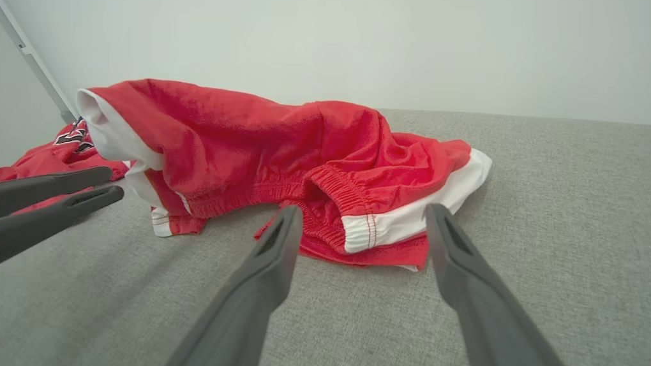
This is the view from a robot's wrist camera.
For my depth test, please say which of the spot at [561, 129] and the spot at [143, 131] is the farther object. -> the spot at [561, 129]
Estimate the distance that separates the spot at [229, 61] and the spot at [148, 185]. -> 0.504 m
What is the depth value of the spot at [413, 269]? -> 0.185 m
